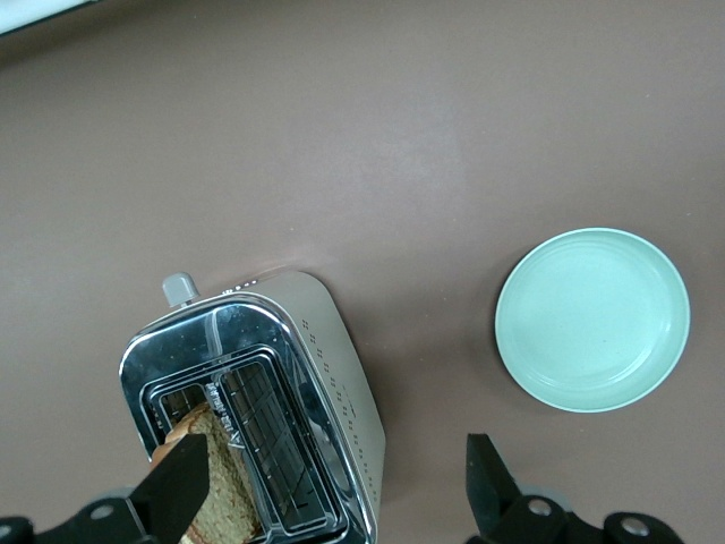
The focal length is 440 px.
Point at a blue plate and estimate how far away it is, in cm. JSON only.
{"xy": [593, 312], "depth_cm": 47.5}
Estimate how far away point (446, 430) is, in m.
0.511
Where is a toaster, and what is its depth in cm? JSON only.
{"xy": [263, 350], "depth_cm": 32.4}
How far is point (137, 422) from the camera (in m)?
0.341
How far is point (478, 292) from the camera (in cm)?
48.8
